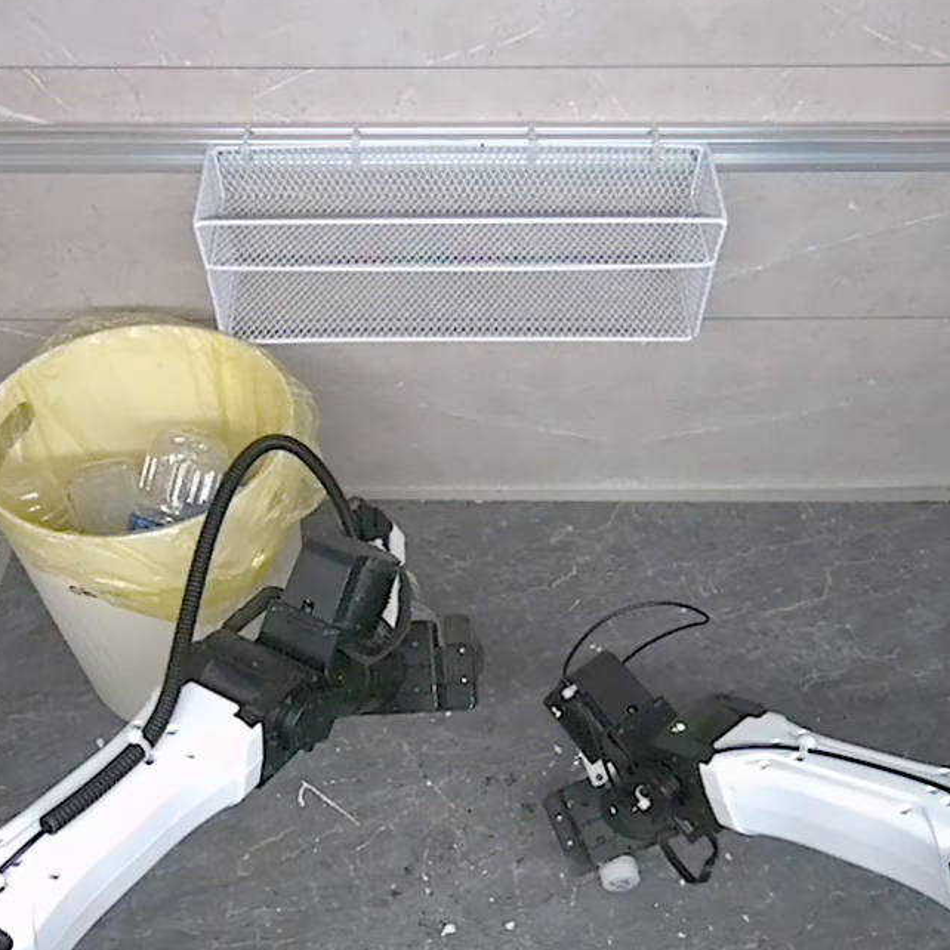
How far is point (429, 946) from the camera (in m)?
0.904
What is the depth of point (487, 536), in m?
1.198
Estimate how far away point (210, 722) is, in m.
0.567
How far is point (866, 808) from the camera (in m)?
0.563
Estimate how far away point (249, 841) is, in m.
0.966
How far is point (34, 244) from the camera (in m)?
1.020
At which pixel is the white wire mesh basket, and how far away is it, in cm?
(357, 215), 99.9 cm
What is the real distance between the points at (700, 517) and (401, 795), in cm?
48.5
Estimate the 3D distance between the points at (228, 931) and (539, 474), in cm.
61.1
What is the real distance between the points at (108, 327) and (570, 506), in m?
0.541
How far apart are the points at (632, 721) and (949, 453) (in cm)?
71.3
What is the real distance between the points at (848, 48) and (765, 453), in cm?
45.0
